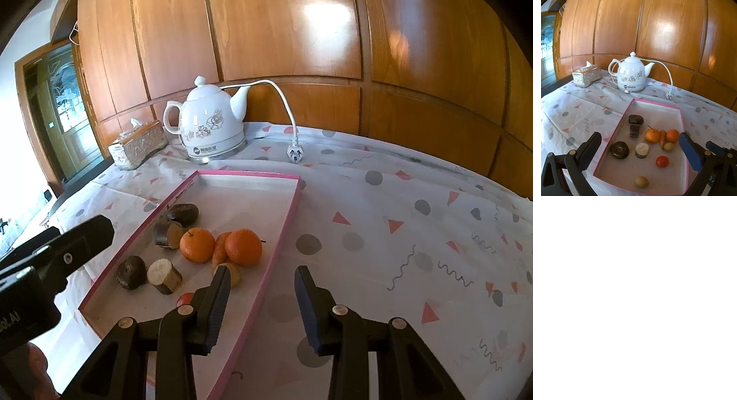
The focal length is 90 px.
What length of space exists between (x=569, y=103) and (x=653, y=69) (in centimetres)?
49.9

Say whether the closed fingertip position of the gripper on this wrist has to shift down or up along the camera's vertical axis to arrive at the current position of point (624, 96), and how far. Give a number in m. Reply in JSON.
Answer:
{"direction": "up", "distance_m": 0.052}

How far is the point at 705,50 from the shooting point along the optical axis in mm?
371

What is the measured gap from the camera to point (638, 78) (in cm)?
42.8

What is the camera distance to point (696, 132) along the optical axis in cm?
27.1

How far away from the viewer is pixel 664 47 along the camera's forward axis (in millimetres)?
458

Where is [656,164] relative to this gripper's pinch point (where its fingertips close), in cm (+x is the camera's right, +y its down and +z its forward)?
(3.7, 10.0, 3.5)

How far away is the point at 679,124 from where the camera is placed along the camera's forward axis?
0.29 m

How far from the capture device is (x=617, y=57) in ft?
1.95

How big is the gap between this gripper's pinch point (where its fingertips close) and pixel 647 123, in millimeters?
164

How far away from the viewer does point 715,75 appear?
0.40 meters

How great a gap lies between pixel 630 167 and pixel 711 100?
1.963ft

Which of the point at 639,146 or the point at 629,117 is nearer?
the point at 639,146

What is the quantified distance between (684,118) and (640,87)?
0.854 feet

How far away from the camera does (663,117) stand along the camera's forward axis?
0.32 meters

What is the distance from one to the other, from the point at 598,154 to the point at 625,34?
0.63 metres

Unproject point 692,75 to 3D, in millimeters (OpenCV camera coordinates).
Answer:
(315, -138, 471)

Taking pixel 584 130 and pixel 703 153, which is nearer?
pixel 703 153

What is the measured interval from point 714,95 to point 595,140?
651mm

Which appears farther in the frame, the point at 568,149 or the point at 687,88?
the point at 687,88

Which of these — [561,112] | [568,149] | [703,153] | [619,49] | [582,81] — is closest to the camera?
[703,153]

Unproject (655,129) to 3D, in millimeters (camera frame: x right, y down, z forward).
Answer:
(43, 82, 227)

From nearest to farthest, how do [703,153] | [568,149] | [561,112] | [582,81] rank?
[703,153] → [568,149] → [561,112] → [582,81]

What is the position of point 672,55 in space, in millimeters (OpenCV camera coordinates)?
(186, -244, 466)

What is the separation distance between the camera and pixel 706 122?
0.32 m

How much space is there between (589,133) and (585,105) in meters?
0.15

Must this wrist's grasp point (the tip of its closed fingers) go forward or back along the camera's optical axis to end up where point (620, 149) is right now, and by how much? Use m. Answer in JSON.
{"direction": "forward", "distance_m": 0.052}
